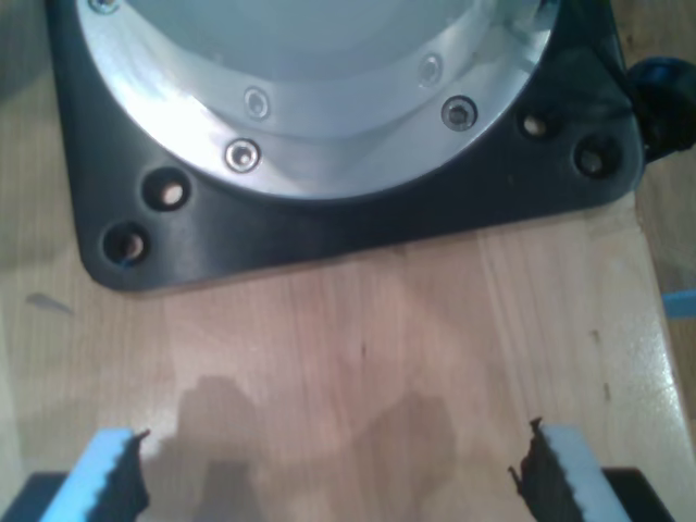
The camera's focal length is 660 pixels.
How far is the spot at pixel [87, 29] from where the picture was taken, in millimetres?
165
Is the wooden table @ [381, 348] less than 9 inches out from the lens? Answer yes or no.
Yes
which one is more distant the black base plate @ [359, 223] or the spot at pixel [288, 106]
black base plate @ [359, 223]
